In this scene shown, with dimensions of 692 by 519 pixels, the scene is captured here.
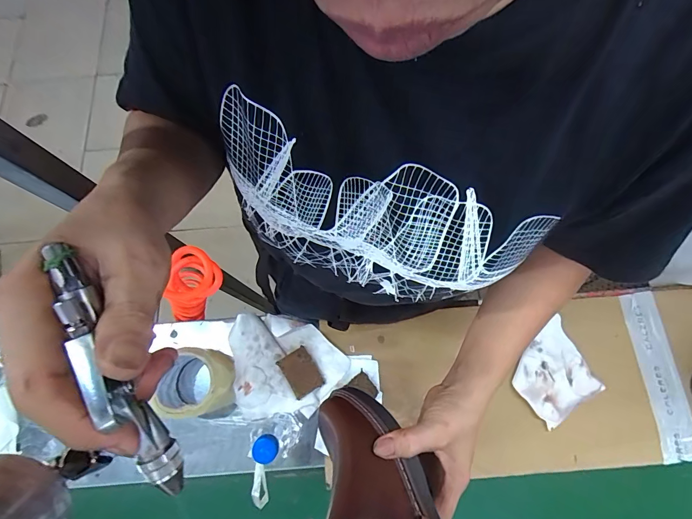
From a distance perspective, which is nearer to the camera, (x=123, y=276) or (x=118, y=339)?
(x=118, y=339)

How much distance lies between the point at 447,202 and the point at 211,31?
0.181 m

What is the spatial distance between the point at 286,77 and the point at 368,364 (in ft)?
1.482

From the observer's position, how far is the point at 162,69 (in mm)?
270

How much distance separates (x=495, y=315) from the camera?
38.1cm

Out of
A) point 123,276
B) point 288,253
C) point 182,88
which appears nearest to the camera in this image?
point 123,276

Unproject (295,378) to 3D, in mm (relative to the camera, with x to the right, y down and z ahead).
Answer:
(-77, 184, 560)

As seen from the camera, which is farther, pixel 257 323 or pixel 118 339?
pixel 257 323

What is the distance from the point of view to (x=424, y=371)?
55.7 centimetres

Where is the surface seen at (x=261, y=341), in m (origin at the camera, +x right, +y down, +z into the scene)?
(-0.134, 0.129, 0.577)

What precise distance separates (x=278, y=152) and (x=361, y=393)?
0.789 feet

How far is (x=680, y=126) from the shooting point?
19.0cm

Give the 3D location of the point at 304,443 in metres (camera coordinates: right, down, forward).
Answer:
(-0.063, 0.281, 0.556)

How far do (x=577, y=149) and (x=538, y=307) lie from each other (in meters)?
0.205

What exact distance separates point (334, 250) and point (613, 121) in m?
0.197

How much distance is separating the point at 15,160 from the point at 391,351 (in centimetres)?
49.4

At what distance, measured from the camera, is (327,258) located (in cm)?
31.6

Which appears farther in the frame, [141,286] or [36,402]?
[141,286]

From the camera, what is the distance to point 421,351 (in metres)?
0.567

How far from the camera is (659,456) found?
52.8 centimetres

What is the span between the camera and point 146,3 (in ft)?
0.793

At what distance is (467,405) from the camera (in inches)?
13.03

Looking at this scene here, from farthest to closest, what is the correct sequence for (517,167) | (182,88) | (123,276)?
(182,88) → (517,167) → (123,276)
